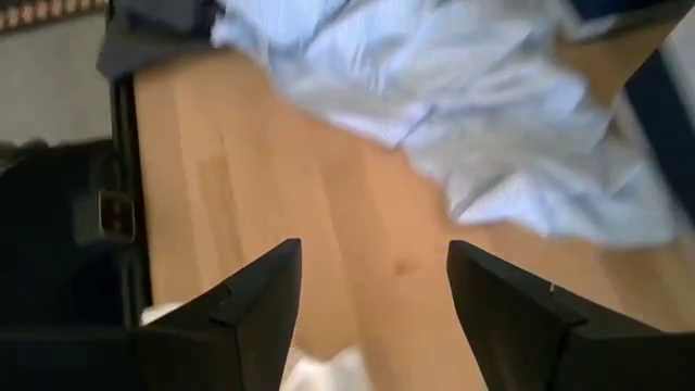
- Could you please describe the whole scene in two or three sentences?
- A light-blue crumpled cloth lies across a wooden surface, with some white fabric near the bottom and dark items around the edges. Two black gripper fingers reach in from the bottom of the view. On the left, beyond the edge of the wood, there is a dark object and a patch of grey.
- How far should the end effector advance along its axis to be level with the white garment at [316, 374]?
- 5.6 in
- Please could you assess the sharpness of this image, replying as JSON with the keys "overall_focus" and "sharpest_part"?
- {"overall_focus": "blurry", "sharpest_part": "the black gripper fingers"}
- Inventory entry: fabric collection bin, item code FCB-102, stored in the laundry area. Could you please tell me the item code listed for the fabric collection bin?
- The code is FCB-102.
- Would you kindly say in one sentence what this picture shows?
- It shows a gripper's two black fingers above a wooden surface with crumpled pale-blue fabric on it.
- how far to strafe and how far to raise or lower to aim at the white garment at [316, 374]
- 1.5 in left; 8.0 in down
